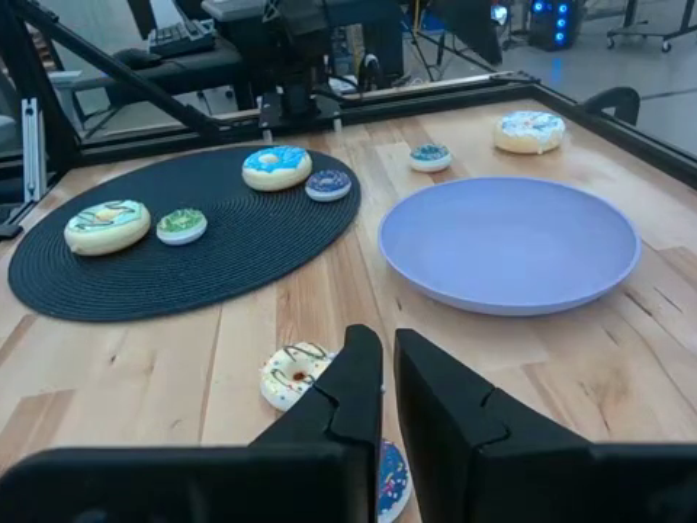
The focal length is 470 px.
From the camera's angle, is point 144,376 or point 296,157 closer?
point 144,376

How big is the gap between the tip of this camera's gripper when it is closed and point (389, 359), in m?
0.200

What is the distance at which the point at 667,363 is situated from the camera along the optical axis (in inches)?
11.05

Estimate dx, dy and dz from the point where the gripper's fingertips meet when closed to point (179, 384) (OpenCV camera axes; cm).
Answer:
(-12.0, 6.1, 19.9)

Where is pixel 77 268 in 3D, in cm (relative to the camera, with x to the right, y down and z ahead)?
(-26.1, 0.6, 44.8)

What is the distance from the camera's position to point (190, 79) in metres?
0.974

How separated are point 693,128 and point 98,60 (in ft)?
9.101

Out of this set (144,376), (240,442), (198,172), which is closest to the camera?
(240,442)

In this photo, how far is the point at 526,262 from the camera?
37.3cm

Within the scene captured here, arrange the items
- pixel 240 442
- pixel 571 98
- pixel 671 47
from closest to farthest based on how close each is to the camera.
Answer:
pixel 240 442 < pixel 571 98 < pixel 671 47

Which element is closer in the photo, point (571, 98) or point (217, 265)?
point (217, 265)

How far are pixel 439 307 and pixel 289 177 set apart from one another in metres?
0.266

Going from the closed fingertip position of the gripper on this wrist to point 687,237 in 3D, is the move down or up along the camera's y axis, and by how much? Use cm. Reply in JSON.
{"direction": "up", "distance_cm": 3.9}

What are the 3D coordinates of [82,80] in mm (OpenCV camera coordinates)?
(-417, -283, 730)

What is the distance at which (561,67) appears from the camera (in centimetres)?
353.6

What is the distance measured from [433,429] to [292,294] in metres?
0.309

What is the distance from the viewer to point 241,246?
44.7 centimetres

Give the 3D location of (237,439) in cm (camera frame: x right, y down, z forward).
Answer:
(-6.3, 10.2, 26.7)

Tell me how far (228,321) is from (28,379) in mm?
143

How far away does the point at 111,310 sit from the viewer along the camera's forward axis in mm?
384

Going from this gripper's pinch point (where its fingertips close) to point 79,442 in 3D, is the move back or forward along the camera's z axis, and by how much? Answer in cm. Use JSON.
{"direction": "forward", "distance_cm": 16.6}

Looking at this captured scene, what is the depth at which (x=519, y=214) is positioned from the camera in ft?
1.418

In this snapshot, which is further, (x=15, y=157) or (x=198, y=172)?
(x=15, y=157)

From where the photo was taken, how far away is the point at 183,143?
2.355 feet

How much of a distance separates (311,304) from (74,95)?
670 mm

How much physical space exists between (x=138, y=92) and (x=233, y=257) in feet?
1.289

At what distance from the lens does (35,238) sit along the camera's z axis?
510 mm
